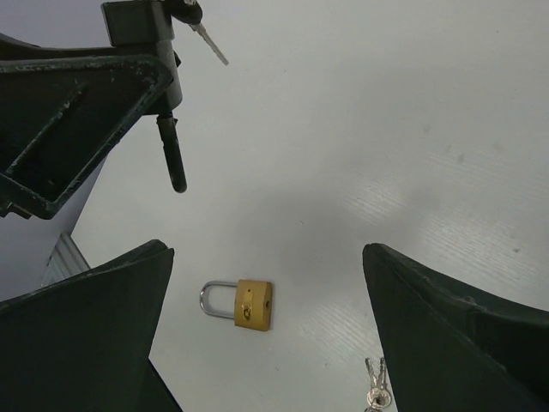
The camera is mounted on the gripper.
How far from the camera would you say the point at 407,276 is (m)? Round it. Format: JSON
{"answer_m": 0.10}
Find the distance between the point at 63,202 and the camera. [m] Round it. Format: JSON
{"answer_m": 0.15}
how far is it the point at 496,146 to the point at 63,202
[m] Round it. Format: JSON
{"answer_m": 0.34}
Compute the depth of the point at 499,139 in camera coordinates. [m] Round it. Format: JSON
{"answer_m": 0.30}
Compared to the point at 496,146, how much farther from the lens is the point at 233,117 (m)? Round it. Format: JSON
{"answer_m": 0.21}
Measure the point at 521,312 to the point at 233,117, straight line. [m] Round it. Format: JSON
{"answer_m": 0.48}
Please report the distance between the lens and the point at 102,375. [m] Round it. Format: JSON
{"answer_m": 0.09}
